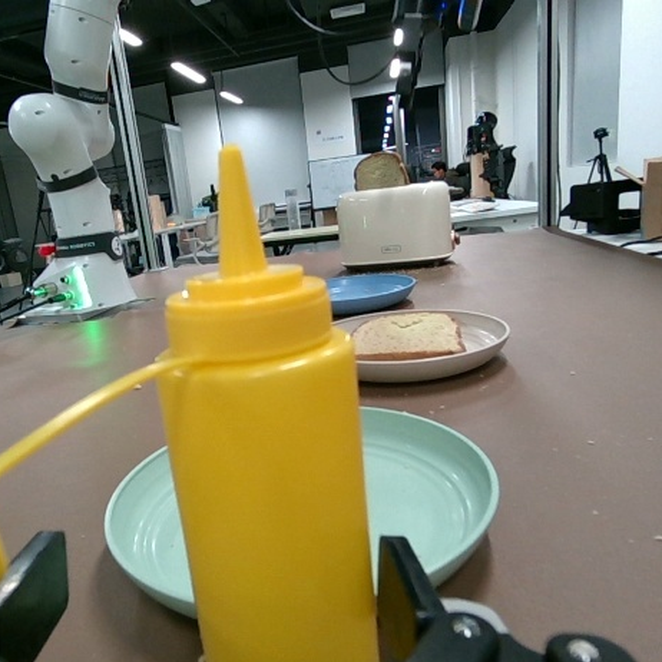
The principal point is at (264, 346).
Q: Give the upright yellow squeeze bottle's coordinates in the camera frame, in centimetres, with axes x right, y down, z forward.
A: (0.0, 2.6, 11.3)
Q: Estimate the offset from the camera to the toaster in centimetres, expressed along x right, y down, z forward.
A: (26.2, -25.2, 111.6)
